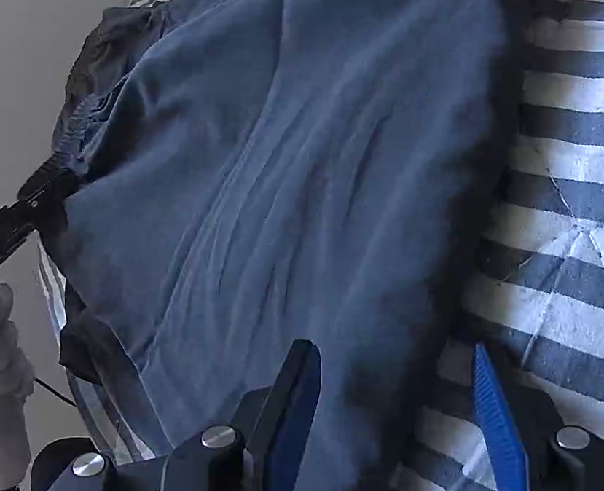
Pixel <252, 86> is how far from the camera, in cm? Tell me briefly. Pixel <252, 86> appears at a camera distance of 20.7 centimetres.
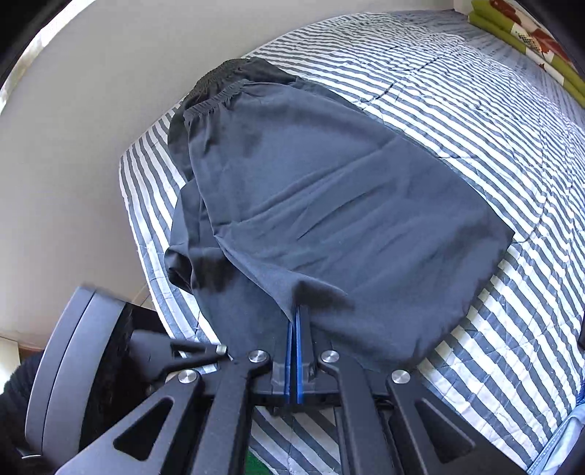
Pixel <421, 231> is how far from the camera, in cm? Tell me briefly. Pixel <421, 231> appears at a camera distance of 16.3 centimetres.
